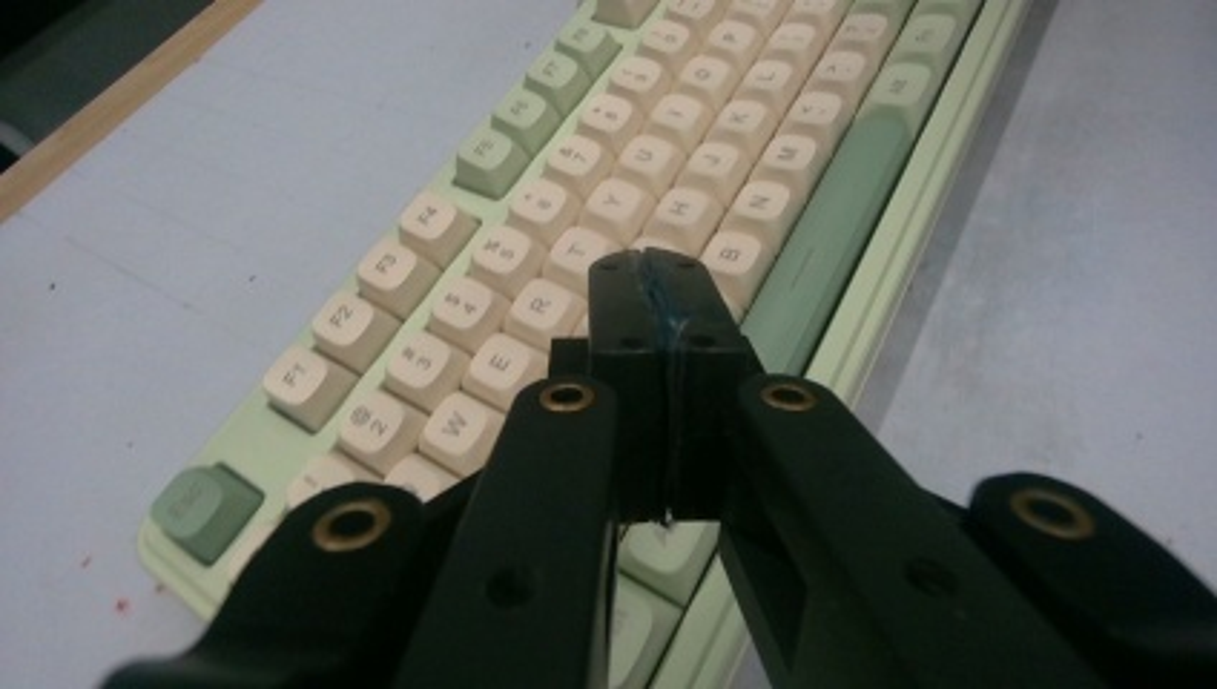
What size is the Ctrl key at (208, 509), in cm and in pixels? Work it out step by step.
Real span ≈ 1.9 cm
Edges: (173, 482), (236, 532)
Span in pixels = √((236 − 173)² + (532 − 482)²) = 80 px
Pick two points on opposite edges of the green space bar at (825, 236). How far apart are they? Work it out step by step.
Real span ≈ 1.8 cm
Edges: (796, 222), (860, 254)
Span in pixels = √((860 − 796)² + (254 − 222)²) = 72 px
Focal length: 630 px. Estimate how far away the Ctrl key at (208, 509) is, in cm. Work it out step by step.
Depth = focal length × real span ÷ span in pixels = 630 × 1.9 ÷ 80 = 15.0 cm
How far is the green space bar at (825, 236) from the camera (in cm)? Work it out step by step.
Depth = focal length × real span ÷ span in pixels = 630 × 1.8 ÷ 72 = 15.8 cm
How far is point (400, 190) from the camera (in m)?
0.249
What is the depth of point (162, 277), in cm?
25.6
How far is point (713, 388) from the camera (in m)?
0.086
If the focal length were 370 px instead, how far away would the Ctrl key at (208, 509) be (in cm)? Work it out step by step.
Depth = focal length × real span ÷ span in pixels = 370 × 1.9 ÷ 80 = 8.8 cm
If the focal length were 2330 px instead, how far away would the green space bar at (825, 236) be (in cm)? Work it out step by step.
Depth = focal length × real span ÷ span in pixels = 2330 × 1.8 ÷ 72 = 58.2 cm
